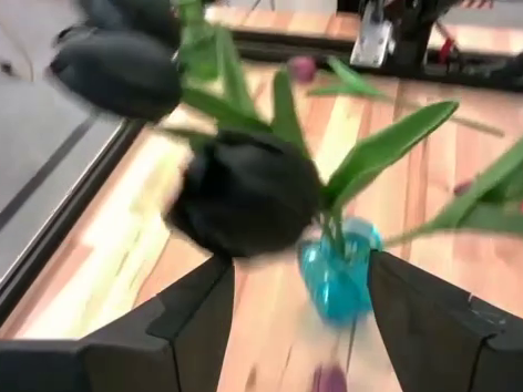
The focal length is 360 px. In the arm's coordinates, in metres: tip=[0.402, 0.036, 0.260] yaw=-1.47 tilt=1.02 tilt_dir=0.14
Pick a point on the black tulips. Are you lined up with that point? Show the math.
Black tulips: at (239, 199)
Going straight down, the gripper lands: below the picture
Gap right in the picture ≈ -0.018 m
Gap up in the picture ≈ 0.013 m
Picture right, in the arm's axes = (cos(yaw), sin(yaw)) = (cos(-1.47), sin(-1.47)) = (0.101, -0.995)
Picture up, in the arm's axes = (-sin(yaw), cos(yaw)) = (0.995, 0.101)
Move = gap right × picture right + gap up × picture up = -0.018 × (0.101, -0.995) + 0.013 × (0.995, 0.101) = (0.011, 0.019) m
Target = tip + move = (0.402, 0.036) + (0.011, 0.019) = (0.413, 0.055) m
Distance to move = √(0.011² + 0.019²) = 0.022 m
Lined up (within 0.02 m)? 0.022 ≥ 0.02, so no
